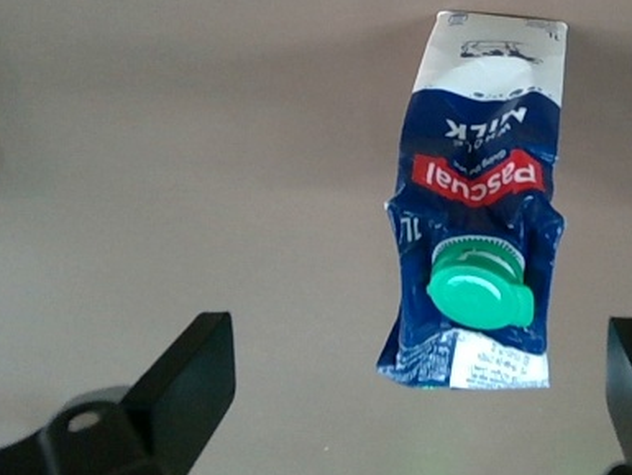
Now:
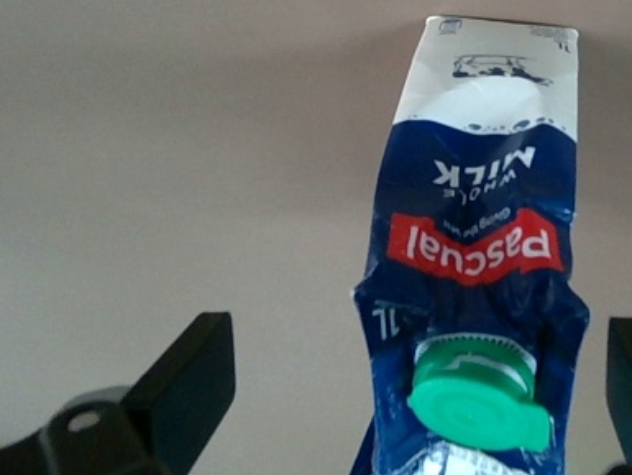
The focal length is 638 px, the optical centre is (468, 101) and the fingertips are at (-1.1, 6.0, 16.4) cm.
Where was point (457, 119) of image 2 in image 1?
[464, 88]
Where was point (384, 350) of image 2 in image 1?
[409, 253]
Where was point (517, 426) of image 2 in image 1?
[509, 306]
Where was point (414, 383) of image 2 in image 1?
[432, 274]
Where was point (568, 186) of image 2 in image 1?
[552, 137]
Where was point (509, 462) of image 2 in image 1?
[504, 341]
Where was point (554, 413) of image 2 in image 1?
[536, 298]
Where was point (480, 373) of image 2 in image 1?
[482, 263]
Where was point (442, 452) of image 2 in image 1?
[451, 338]
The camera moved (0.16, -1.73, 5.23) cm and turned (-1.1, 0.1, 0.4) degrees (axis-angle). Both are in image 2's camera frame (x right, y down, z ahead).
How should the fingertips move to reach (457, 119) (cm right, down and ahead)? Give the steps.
Match in image 1: (464, 88)
Lens distortion: small
Corrected for the turn = (464, 88) rotated by (1.1, -0.1, -0.4) degrees = (463, 76)
Shift in y = 76 - 119 = -43 px
Pixels from centre = 76 - 101 = -25 px
Depth = (focal length × move down - pixels from centre × move ahead) / shift = (638 × (-1.73) - (-25) × 5.23) / (-43) = (-1103.74 - (-130.75)) / (-43) = -972.99 / (-43) = 22.6 cm
Right of the camera = (x - centre x) × depth / focal length = (457 - 468) × 22.6 / 638 = -0.4 cm
Down from the camera = (y - centre y) × depth / focal length = (119 - 101) × 22.6 / 638 = 0.6 cm
From the fingertips = (right, down, depth) - fingertips = (-0.4, 0.6, 22.6) - (-1.1, 6.0, 16.4) = (0.7, -5.4, 6.2) cm
Between the fingers? no
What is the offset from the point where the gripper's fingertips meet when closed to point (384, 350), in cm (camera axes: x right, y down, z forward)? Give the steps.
Match in image 1: (409, 253)
Lens distortion: small
Corrected for the turn = (409, 253) rotated by (1.1, -0.1, -0.4) degrees = (409, 241)
Shift in y = 241 - 350 = -109 px
Pixels from centre = 241 - 101 = 140 px
Depth = (focal length × move down - pixels from centre × move ahead) / shift = (638 × (-1.73) - 140 × 5.23) / (-109) = (-1103.74 - 732.2) / (-109) = -1835.94 / (-109) = 16.8 cm
Right of the camera = (x - centre x) × depth / focal length = (384 - 468) × 16.8 / 638 = -2.2 cm
Down from the camera = (y - centre y) × depth / focal length = (350 - 101) × 16.8 / 638 = 6.6 cm
From the fingertips = (right, down, depth) - fingertips = (-2.2, 6.6, 16.8) - (-1.1, 6.0, 16.4) = (-1.1, 0.6, 0.4) cm
Between the fingers? yes
